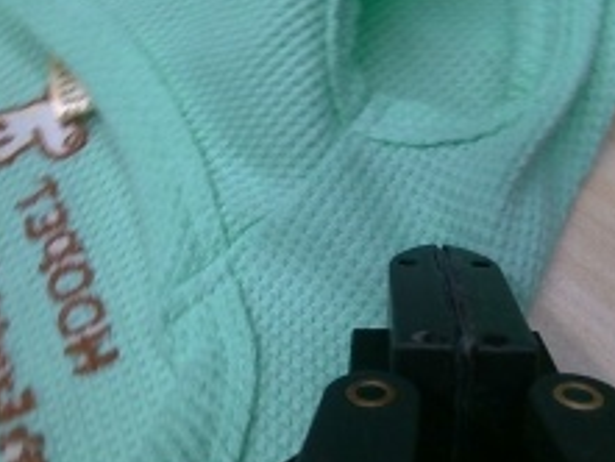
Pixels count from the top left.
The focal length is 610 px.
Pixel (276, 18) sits 11.5 cm from the camera.
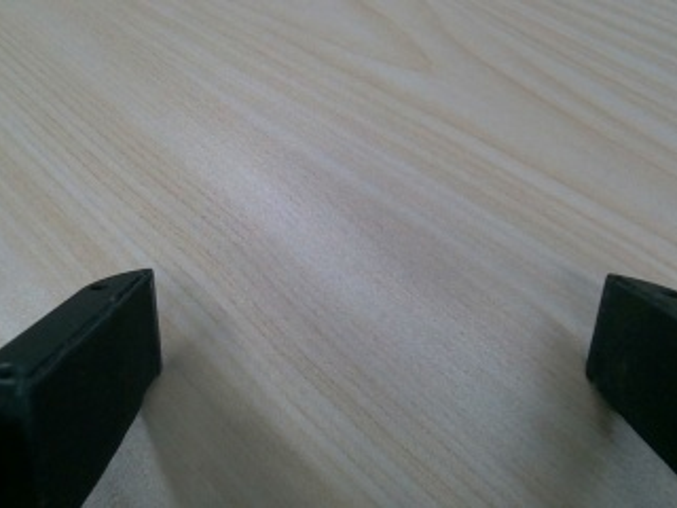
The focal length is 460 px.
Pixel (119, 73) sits 13.8 cm from the camera.
